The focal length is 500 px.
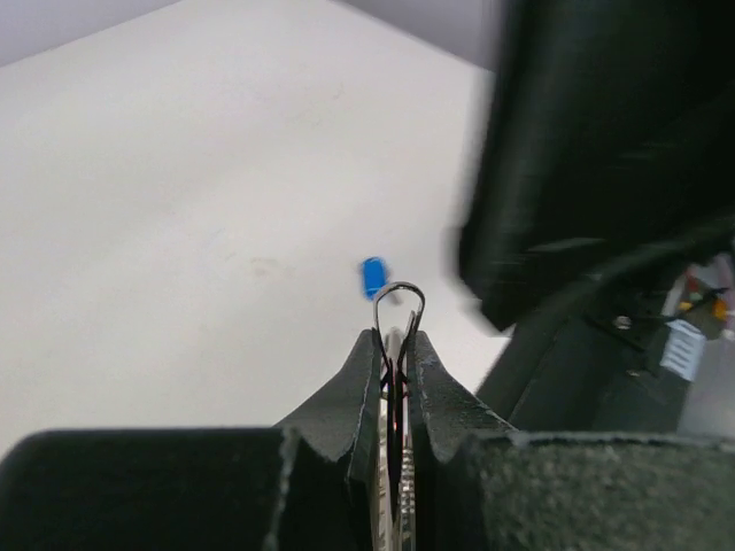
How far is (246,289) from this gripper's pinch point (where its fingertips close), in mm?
352

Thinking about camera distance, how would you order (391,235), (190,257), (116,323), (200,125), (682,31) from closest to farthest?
(682,31)
(116,323)
(190,257)
(391,235)
(200,125)

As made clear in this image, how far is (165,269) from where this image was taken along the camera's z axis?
0.486 metres

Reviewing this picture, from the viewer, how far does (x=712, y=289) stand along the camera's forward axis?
52.3 centimetres

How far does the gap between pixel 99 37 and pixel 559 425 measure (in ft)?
2.480

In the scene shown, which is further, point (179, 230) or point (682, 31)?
point (179, 230)

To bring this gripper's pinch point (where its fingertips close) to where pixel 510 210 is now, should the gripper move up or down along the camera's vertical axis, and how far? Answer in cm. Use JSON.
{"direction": "up", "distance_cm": 3.3}

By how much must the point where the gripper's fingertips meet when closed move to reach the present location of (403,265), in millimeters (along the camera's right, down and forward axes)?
(28, -30, 365)

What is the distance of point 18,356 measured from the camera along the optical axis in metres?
0.422

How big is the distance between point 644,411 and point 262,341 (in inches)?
13.91

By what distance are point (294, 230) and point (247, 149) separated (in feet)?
0.448

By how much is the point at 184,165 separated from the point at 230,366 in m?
0.259

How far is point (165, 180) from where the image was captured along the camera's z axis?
556mm

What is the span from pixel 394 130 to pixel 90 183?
1.157ft

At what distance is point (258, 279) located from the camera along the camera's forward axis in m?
0.487

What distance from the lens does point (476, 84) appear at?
2.401 ft

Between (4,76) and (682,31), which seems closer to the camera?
(682,31)

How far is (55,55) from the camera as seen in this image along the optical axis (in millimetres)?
671

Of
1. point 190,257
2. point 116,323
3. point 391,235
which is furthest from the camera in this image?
point 391,235

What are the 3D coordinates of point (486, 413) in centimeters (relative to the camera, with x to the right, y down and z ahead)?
(2.0, 2.4, 8.4)

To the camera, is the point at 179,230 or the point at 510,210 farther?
the point at 179,230

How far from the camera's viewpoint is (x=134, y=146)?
58.3 cm

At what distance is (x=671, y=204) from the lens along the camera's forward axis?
0.321 feet

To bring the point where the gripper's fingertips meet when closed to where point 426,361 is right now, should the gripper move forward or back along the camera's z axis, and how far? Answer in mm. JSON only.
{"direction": "back", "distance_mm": 36}

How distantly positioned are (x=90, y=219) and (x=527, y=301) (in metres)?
0.515

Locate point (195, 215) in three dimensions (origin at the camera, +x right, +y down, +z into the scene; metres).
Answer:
(-0.176, -0.062, 0.529)

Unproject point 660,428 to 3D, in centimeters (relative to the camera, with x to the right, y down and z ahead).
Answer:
(26.5, 13.8, 42.7)
